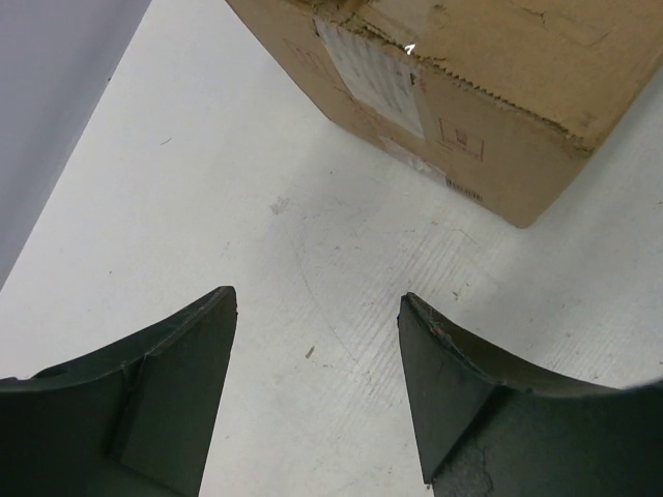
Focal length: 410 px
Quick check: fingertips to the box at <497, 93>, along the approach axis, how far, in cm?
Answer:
4.0 cm
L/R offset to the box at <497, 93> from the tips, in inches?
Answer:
2.3 in to the right
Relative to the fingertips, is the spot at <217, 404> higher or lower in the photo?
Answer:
lower
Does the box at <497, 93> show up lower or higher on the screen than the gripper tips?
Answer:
higher
